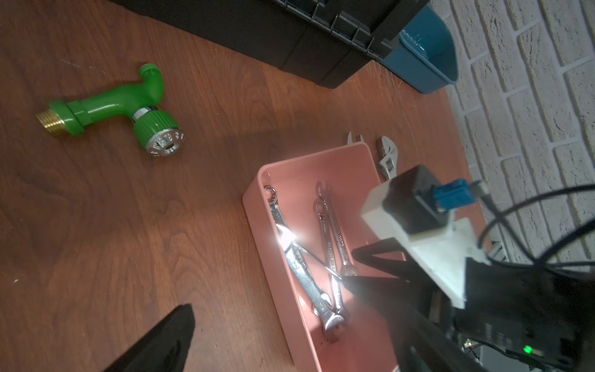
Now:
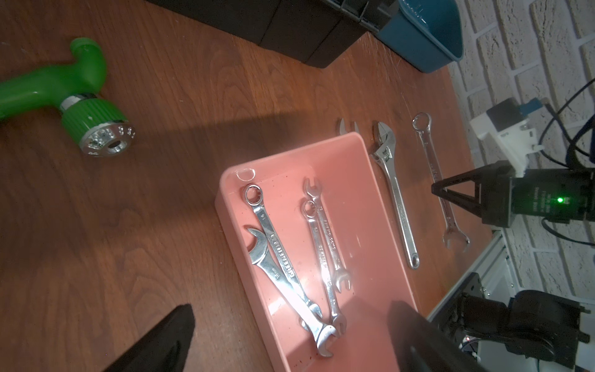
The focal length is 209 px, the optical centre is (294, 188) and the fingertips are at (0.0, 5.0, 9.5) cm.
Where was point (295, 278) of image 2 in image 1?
[307, 269]
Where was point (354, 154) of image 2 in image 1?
[361, 161]
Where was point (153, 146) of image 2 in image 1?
[195, 149]
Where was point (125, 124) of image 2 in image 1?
[180, 131]
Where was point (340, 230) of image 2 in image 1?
[348, 230]
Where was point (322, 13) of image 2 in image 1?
[335, 45]
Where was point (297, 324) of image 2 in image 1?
[310, 310]
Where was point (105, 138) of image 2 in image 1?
[165, 140]
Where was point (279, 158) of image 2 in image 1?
[298, 161]
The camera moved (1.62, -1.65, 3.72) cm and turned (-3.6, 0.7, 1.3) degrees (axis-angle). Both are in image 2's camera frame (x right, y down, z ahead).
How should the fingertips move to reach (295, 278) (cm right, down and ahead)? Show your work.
Match in image 1: (307, 269)
Lens distortion: small
With the camera's turn undone = (307, 269) rotated by (3.6, -0.7, -1.3) degrees = (306, 254)
Disparity in y = 254 - 278 = -24 px
Pixels from centre = 254 - 188 = 66 px
Depth = (focal length * move down - pixels from centre * move ahead) / disparity = (209 * (-1.65) - 66 * 3.72) / (-24) = (-344.85 - 245.52) / (-24) = -590.37 / (-24) = 24.6 cm
Right of the camera ≈ 0.1 cm
Down from the camera ≈ 9.9 cm
Offset = (right, down, depth) - fingertips = (0.1, 9.9, 24.6) - (0.0, 5.0, 9.5) = (0.1, 4.9, 15.1) cm
Between the fingers? no
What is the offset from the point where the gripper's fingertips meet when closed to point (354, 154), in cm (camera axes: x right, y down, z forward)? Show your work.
Match in image 1: (361, 161)
Lens distortion: small
With the camera's turn undone = (361, 161) rotated by (3.6, -0.7, -1.3) degrees = (358, 146)
Disparity in y = 146 - 154 = -8 px, too small to triangulate
Depth ≈ 23.4 cm
Right of the camera ≈ 6.8 cm
Down from the camera ≈ -3.5 cm
Offset = (right, down, depth) - fingertips = (6.8, -3.5, 23.4) - (0.0, 5.0, 9.5) = (6.8, -8.5, 13.9) cm
Between the fingers? no
